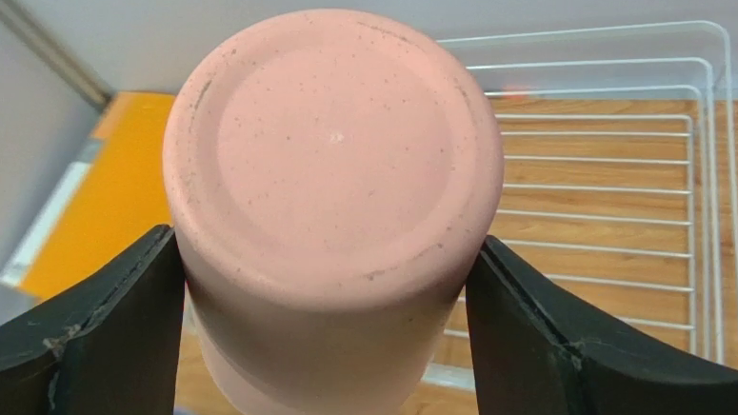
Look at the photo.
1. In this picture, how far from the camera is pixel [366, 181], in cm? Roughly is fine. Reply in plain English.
Pixel [366, 181] lies at roughly 10 cm from the camera.
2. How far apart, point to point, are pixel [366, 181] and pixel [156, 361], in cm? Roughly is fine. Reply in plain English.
The segment joining pixel [366, 181] and pixel [156, 361] has a length of 5 cm.
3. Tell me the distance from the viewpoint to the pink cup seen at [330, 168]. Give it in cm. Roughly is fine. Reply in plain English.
The camera is separated from the pink cup seen at [330, 168] by 10 cm.
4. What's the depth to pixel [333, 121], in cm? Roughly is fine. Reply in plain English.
The z-distance from the camera to pixel [333, 121] is 11 cm.
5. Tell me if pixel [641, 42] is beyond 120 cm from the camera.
no
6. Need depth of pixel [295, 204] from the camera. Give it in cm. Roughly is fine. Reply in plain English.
The distance from the camera to pixel [295, 204] comes out to 10 cm.
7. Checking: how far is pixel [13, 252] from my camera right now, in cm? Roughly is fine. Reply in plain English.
Measured from the camera, pixel [13, 252] is 81 cm away.
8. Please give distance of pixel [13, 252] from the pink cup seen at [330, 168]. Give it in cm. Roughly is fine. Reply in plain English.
A straight line from pixel [13, 252] to the pink cup seen at [330, 168] would be 85 cm long.
